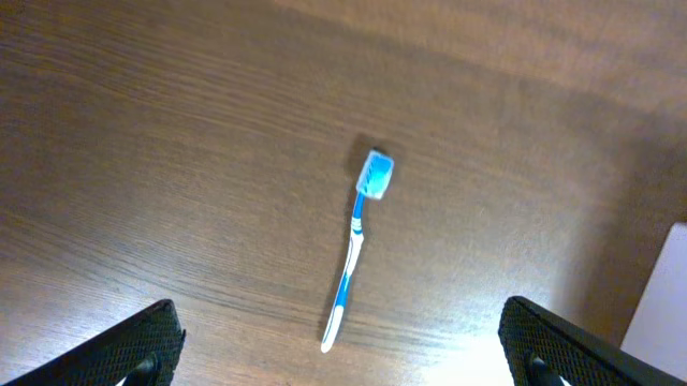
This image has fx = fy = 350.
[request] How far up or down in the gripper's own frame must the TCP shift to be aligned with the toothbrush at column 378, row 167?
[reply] Down 3.8 centimeters
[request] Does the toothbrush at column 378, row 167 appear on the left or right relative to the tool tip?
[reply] Right
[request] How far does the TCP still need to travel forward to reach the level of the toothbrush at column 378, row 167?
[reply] 20.4 centimeters
